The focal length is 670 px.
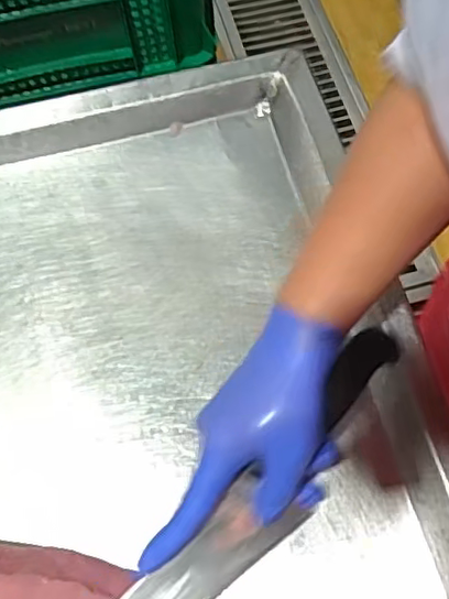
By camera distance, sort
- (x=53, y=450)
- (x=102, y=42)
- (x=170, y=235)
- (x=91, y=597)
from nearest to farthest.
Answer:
(x=91, y=597) < (x=53, y=450) < (x=170, y=235) < (x=102, y=42)

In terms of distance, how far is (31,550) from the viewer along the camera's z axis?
491mm

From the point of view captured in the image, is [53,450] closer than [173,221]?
Yes

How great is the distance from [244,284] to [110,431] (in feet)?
0.521

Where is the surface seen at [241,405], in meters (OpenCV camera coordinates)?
(0.011, 0.064, 0.422)

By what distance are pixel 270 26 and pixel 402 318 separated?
156.4 centimetres

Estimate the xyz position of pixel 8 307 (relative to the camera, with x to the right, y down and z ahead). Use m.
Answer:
(-0.181, 0.005, 0.576)

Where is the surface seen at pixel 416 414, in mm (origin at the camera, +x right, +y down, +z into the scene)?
(144, 84, 504)

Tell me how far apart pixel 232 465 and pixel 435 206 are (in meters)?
0.199

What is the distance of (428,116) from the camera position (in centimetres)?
36.6

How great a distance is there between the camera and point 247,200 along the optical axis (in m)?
0.601

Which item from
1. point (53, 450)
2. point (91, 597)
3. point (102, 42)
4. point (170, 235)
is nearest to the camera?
point (91, 597)

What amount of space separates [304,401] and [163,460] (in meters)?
0.156

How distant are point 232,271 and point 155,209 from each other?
92 millimetres

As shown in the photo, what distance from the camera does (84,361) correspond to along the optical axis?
557 mm

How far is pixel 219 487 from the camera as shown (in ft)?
1.383

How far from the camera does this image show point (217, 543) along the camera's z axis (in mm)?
432

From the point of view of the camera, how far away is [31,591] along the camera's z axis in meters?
0.445

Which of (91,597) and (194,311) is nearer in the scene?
(91,597)

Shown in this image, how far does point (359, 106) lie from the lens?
173.6 centimetres

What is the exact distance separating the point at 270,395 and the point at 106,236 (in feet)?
0.821

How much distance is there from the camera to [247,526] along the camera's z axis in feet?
1.437
